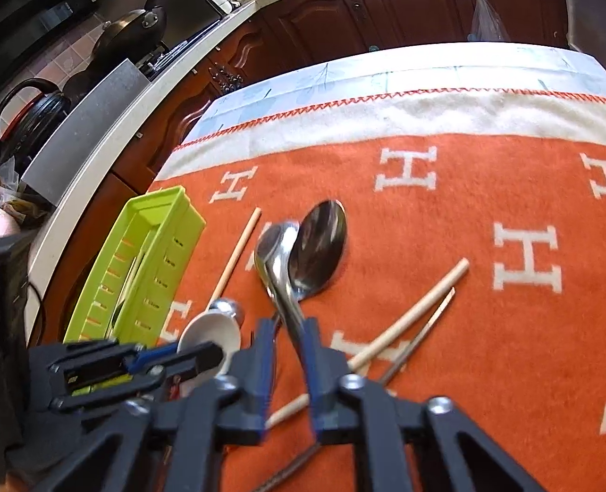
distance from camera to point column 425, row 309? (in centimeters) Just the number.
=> 14.5
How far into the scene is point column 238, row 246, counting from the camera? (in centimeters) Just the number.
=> 23.2
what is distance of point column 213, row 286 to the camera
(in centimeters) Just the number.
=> 22.6
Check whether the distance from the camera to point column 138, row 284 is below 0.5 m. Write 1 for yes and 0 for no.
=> 1
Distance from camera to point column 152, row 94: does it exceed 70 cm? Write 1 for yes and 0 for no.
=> 0
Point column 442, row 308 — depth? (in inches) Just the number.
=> 5.5
